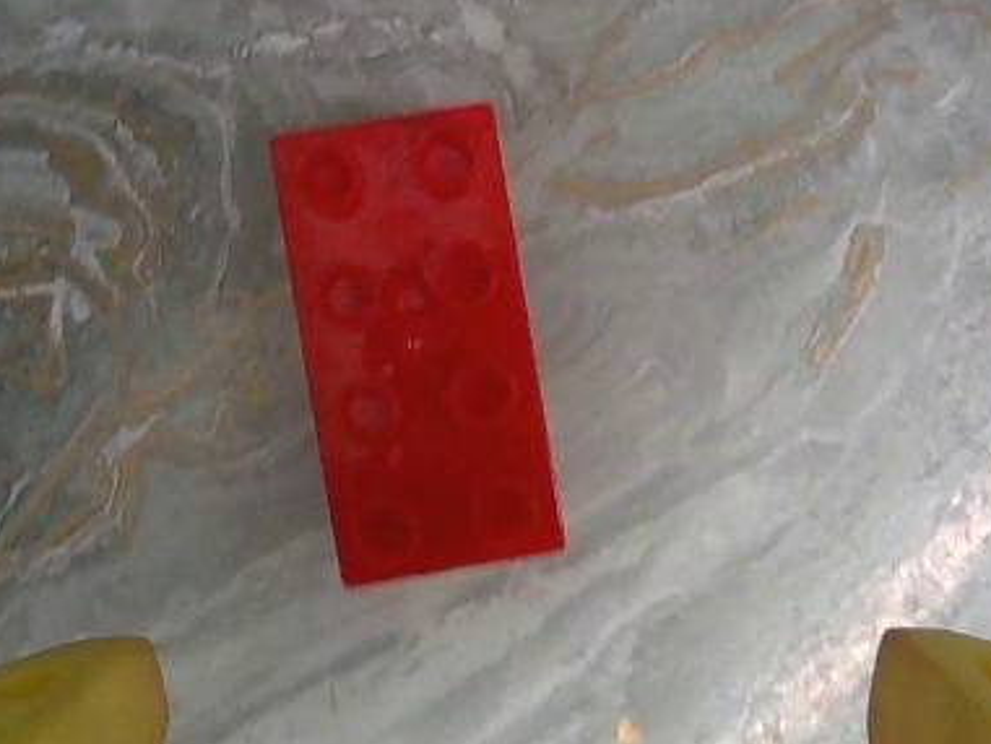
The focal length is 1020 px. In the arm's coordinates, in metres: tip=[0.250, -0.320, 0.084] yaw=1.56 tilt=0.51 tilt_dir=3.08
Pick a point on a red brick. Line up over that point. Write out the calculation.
Red brick: at (414, 349)
Where the gripper would land: (502, 560)
Error right in the picture ≈ -0.012 m
Error up in the picture ≈ 0.032 m
Picture right, in the arm's axes = (cos(yaw), sin(yaw)) = (cos(1.56), sin(1.56)) = (0.011, 1.000)
Picture up, in the arm's axes = (-sin(yaw), cos(yaw)) = (-1.000, 0.011)
Move = error right × picture right + error up × picture up = -0.012 × (0.011, 1.000) + 0.032 × (-1.000, 0.011) = (-0.032, -0.012) m
Target = tip + move = (0.250, -0.320) + (-0.032, -0.012) = (0.218, -0.332) m
Length of the move = √((-0.032)² + (-0.012)²) = 0.034 m
Lined up before moving (within 0.02 m)? 0.034 ≥ 0.02, so no
